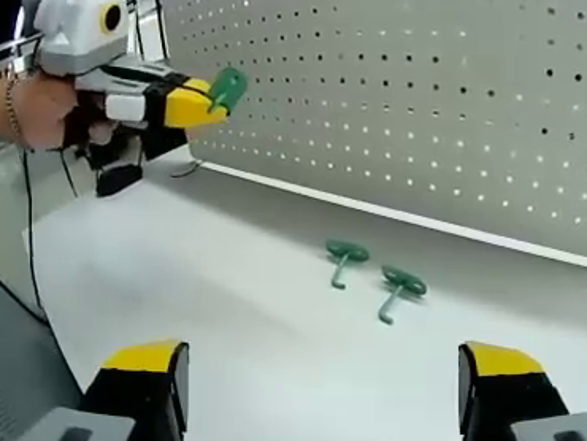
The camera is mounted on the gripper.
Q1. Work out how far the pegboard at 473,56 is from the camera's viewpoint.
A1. 0.229 m, roughly.

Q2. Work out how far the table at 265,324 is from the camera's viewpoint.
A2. 0.270 m, roughly.

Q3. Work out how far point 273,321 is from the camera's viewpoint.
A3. 0.272 m, roughly.

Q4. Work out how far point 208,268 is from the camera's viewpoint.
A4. 0.343 m, roughly.

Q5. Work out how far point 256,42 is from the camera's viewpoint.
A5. 0.372 m, roughly.

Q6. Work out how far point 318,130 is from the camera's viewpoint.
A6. 0.383 m, roughly.

